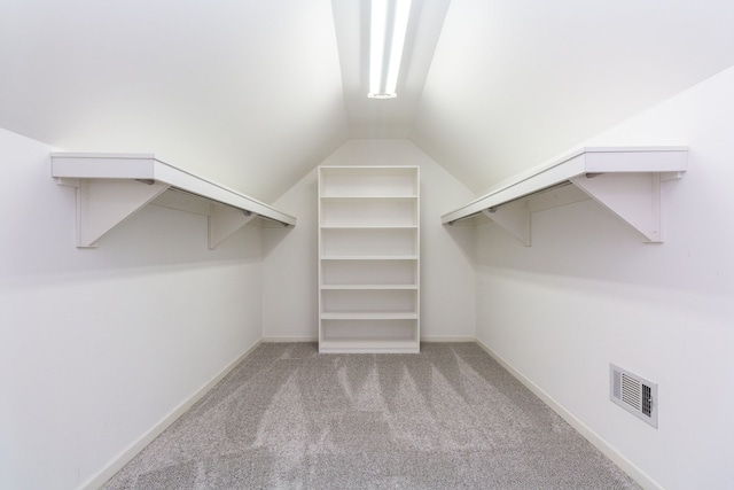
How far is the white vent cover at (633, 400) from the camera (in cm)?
145.0
